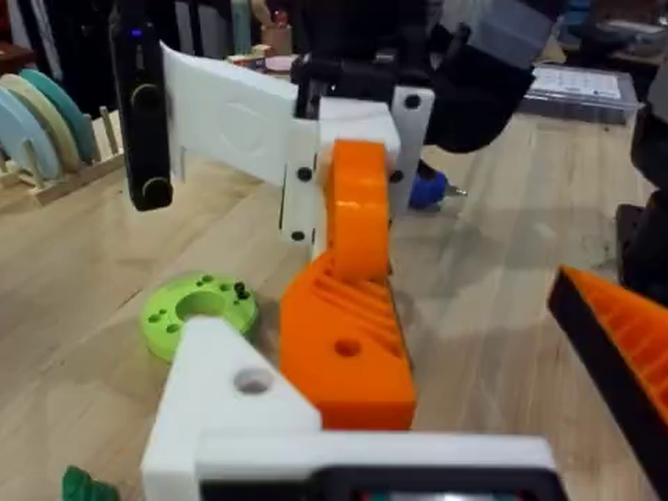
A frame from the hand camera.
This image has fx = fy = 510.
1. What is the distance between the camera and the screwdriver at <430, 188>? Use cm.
53.1 cm
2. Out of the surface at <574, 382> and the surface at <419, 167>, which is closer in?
the surface at <574, 382>
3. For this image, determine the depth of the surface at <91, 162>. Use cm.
58.9 cm
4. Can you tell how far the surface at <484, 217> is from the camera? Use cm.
54.4 cm
